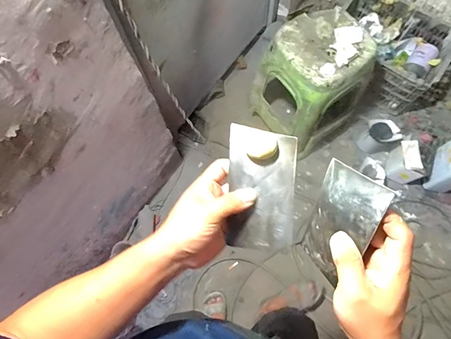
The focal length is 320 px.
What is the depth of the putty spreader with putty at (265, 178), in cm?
35.6
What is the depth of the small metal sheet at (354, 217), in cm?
32.7
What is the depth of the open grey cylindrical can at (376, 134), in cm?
141.7
